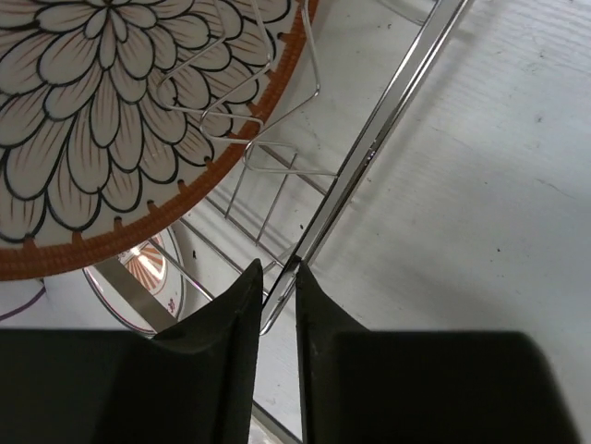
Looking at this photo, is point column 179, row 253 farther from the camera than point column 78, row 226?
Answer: Yes
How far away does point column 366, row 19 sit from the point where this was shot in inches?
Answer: 7.6 in
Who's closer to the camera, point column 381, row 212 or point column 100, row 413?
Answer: Point column 100, row 413
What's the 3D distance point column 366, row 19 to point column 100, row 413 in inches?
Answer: 8.5 in
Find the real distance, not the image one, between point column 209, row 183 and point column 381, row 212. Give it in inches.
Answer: 4.2 in
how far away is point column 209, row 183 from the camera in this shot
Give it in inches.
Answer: 8.6 in
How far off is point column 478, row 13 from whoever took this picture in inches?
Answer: 6.6 in
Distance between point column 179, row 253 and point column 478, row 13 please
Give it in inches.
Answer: 10.9 in
